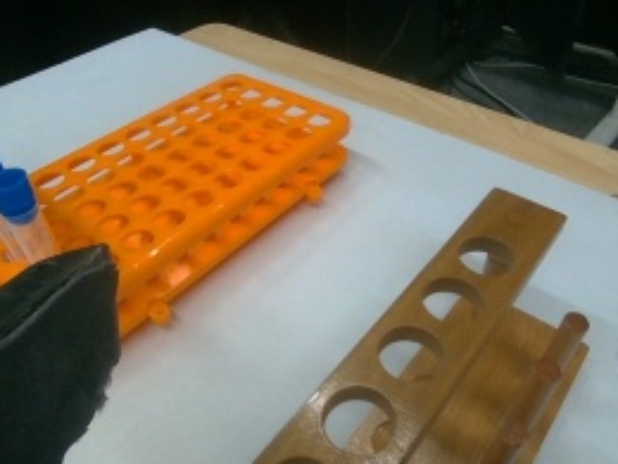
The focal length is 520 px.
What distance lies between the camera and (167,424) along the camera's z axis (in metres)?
0.251

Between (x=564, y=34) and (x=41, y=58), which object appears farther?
(x=564, y=34)

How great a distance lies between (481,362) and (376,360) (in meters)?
0.101

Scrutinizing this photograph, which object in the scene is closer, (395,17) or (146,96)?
(146,96)

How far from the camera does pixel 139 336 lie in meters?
0.290

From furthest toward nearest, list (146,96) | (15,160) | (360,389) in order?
(146,96)
(15,160)
(360,389)

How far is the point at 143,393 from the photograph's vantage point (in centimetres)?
26.3

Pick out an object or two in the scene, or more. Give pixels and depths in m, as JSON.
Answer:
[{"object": "wooden rack", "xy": [476, 296], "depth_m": 0.196}]

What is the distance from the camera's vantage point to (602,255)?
0.324 m

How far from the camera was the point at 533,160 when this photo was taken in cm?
43.8

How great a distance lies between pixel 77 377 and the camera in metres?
0.073

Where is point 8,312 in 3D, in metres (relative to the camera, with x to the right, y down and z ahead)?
(-0.037, 0.010, 0.064)

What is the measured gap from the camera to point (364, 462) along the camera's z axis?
0.486ft

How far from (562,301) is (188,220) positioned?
0.220m

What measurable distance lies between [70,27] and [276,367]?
1158 millimetres

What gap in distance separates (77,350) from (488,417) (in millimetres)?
205

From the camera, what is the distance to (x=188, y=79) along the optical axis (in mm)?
525

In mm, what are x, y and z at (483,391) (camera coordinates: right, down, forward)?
(82, 75, 240)
